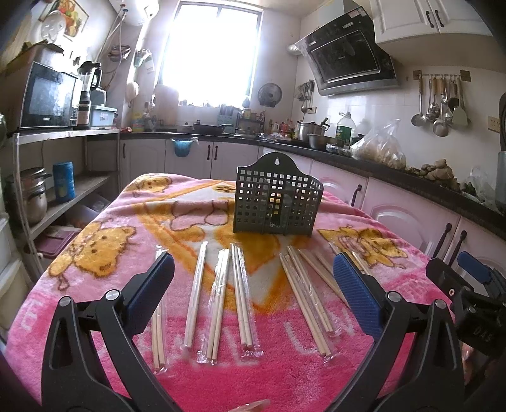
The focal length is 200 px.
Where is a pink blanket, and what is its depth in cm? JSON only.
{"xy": [95, 247], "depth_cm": 24.7}
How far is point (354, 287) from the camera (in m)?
0.081
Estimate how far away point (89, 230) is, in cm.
28.7
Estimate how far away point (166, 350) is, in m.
0.132
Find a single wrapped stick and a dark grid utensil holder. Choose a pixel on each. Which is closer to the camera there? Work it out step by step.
Single wrapped stick: pixel (196, 295), depth ≈ 21.2 cm
Dark grid utensil holder: pixel (278, 202), depth ≈ 39.4 cm
Comparison: 21.2 < 39.4
Closer to the camera: single wrapped stick
